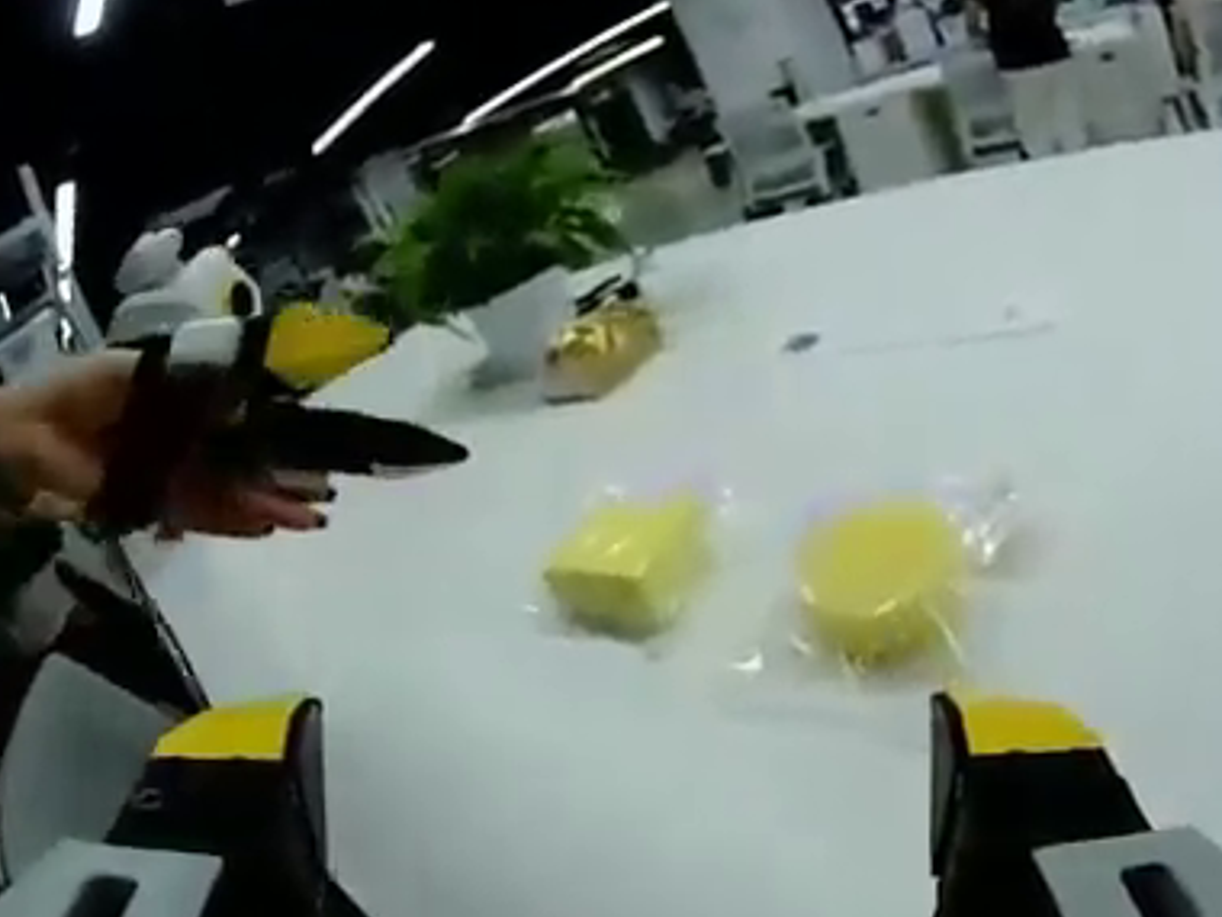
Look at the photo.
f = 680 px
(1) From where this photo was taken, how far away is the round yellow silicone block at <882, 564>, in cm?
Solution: ~29.9 cm
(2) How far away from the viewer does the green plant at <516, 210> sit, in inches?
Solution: ~35.1 in
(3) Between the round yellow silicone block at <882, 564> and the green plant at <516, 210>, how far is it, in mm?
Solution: ~735 mm
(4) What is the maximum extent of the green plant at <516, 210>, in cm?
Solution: ~36.7 cm
